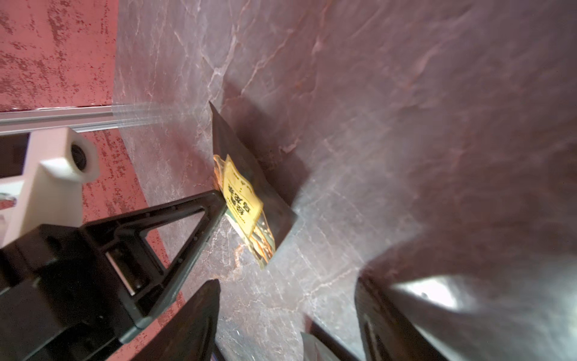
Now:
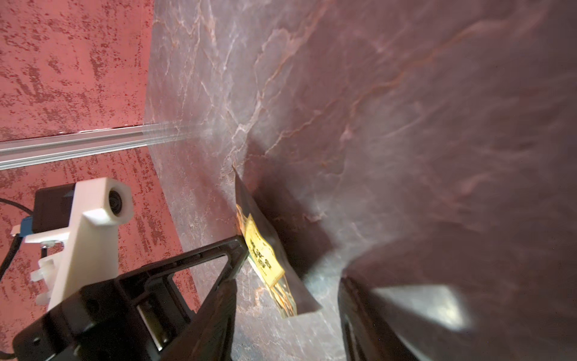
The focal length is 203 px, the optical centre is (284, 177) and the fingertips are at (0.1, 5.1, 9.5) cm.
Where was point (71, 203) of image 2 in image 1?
[25, 151]
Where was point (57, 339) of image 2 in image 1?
[12, 274]
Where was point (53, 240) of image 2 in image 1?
[3, 193]
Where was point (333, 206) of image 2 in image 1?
[306, 128]
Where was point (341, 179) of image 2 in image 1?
[313, 96]
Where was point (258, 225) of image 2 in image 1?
[236, 162]
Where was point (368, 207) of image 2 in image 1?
[338, 117]
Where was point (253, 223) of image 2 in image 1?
[231, 163]
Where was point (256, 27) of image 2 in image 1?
out of view
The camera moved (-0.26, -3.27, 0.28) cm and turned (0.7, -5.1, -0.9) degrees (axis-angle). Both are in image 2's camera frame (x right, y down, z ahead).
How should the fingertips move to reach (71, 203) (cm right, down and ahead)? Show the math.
Match in image 1: (25, 151)
Lens distortion: small, but non-square pixels can throw off triangulation
Depth by eye ≈ 14.9 cm
Right of the camera = (x − centre x) × depth / focal length = (71 − 284) × 14.9 / 203 = -15.6 cm
Down from the camera = (y − centre y) × depth / focal length = (203 − 177) × 14.9 / 203 = 1.9 cm
From the fingertips = (right, down, depth) − fingertips = (-15.6, 1.9, 14.9) − (0.1, 5.1, 9.5) = (-15.7, -3.2, 5.4) cm
Between the fingers? no
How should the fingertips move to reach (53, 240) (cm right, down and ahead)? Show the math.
Match in image 1: (3, 193)
Lens distortion: small
Without the rotation = (3, 193) rotated by (-0.7, 5.1, 0.9) degrees = (50, 190)
Parallax in y = 190 − 240 = -50 px
Pixels from centre = 190 − 177 = 13 px
Depth = (focal length × move down − pixels from centre × move ahead) / parallax = (203 × (-3.27) − 13 × 0.28) / (-50) = (-663.81 − 3.64) / (-50) = -667.45 / (-50) = 13.3 cm
Right of the camera ≈ -15.3 cm
Down from the camera ≈ 3.9 cm
From the fingertips = (right, down, depth) − fingertips = (-15.3, 3.9, 13.3) − (0.1, 5.1, 9.5) = (-15.4, -1.2, 3.8) cm
Between the fingers? no
